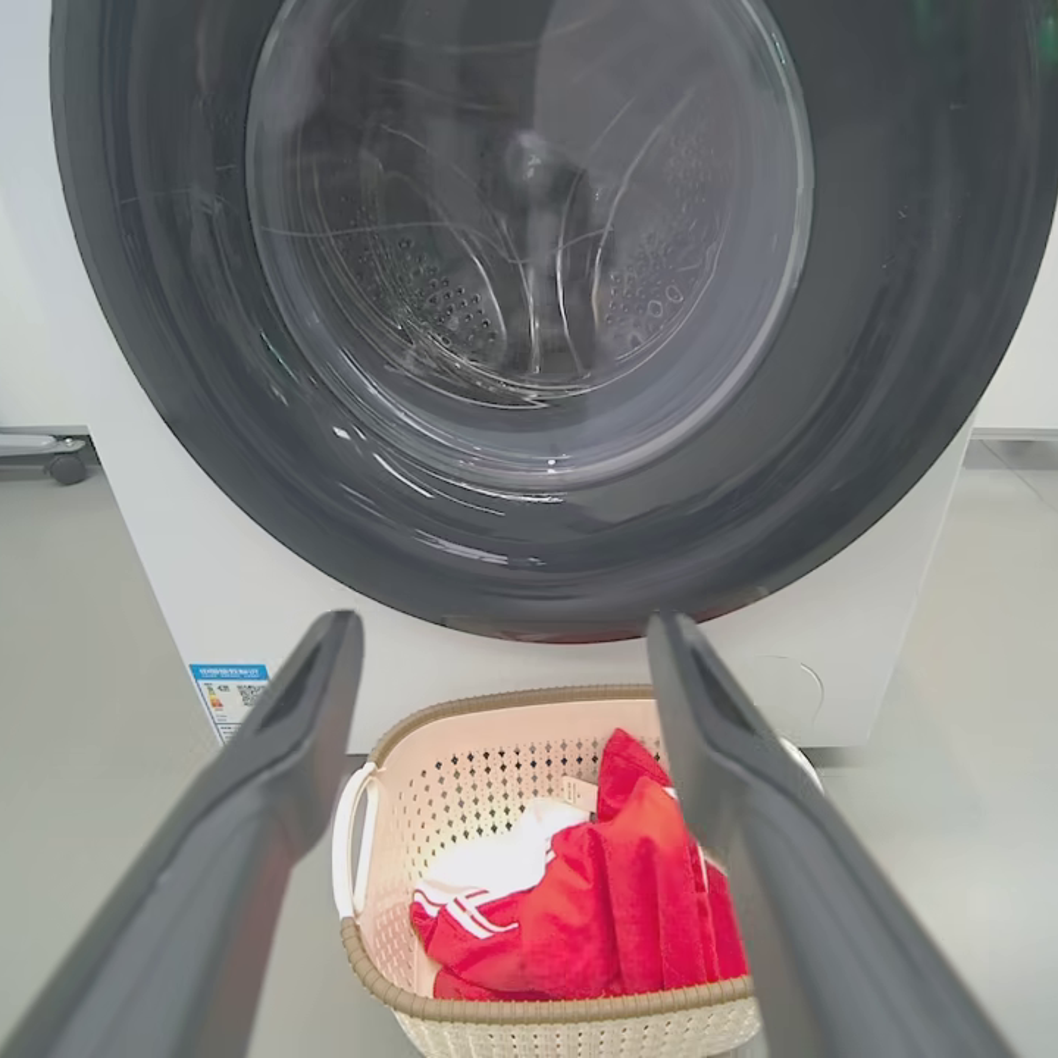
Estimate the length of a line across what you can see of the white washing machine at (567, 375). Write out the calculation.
Actual size ≈ 52.0 cm
Edge pixels: (68, 375), (991, 375)
Apparent size = 991 − 68 = 923 px
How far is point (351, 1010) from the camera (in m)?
0.46
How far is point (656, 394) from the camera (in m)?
0.45
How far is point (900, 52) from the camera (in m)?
0.31
